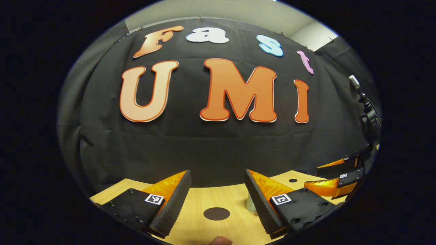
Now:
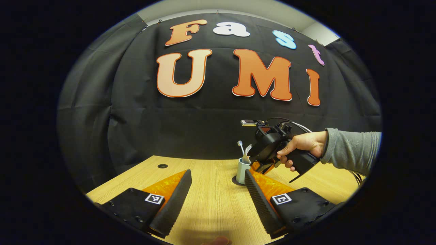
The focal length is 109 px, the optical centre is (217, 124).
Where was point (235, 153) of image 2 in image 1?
[210, 182]
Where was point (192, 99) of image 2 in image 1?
[155, 125]
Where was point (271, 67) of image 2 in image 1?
[251, 81]
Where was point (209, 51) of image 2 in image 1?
[176, 64]
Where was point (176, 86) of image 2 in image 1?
[137, 108]
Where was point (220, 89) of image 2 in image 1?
[185, 112]
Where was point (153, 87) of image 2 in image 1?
[118, 107]
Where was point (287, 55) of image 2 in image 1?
[272, 64]
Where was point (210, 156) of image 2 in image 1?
hidden
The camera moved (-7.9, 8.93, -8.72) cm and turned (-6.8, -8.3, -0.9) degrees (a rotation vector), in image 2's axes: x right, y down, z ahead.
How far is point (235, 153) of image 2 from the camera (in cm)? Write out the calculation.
Match in image 1: (210, 182)
Lens distortion: too large to triangulate
Depth: about 59.0 cm
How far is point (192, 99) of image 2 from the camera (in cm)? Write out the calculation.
Match in image 1: (155, 125)
Lens distortion: too large to triangulate
Depth: about 52.0 cm
